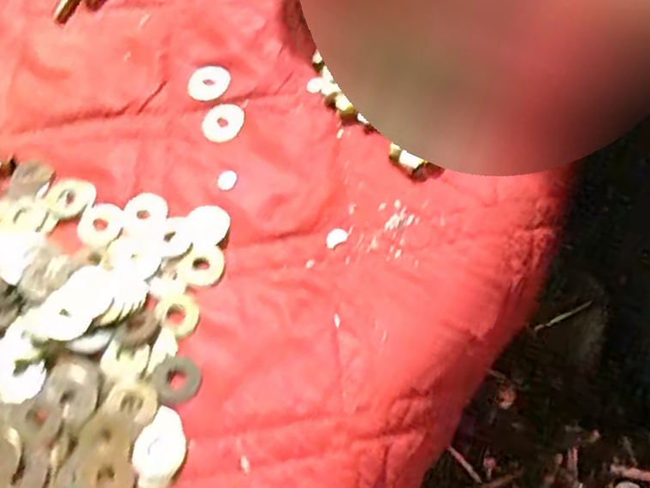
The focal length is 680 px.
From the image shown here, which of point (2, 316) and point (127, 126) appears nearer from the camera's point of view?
point (2, 316)

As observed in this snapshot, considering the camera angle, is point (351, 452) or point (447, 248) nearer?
point (351, 452)

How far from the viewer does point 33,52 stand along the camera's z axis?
461 mm

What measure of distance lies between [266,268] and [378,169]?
0.090 meters

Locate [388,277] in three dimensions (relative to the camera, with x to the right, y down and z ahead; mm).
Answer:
(35, 19, 376)

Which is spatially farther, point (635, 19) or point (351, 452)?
point (635, 19)

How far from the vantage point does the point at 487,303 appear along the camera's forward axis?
0.374 m

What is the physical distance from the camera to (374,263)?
381 mm

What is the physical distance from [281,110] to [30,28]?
188 mm

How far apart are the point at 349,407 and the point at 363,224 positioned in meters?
0.105

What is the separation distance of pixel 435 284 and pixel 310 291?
0.069m

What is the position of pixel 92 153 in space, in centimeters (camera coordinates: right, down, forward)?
(-14.1, -5.5, 42.1)

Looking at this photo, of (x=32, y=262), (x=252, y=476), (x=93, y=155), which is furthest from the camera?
(x=93, y=155)

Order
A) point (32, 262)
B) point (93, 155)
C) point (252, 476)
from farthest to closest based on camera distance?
point (93, 155) → point (32, 262) → point (252, 476)

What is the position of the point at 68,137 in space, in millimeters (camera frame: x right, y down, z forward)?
(-158, -66, 428)

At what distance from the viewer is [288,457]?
1.100 ft

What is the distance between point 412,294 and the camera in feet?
1.219

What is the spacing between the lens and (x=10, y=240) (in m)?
0.385

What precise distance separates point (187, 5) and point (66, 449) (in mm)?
302

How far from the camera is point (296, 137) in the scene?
0.421 m

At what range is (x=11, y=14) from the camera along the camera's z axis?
47.9 cm

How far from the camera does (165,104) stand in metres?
0.435

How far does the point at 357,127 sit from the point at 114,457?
22.8 cm
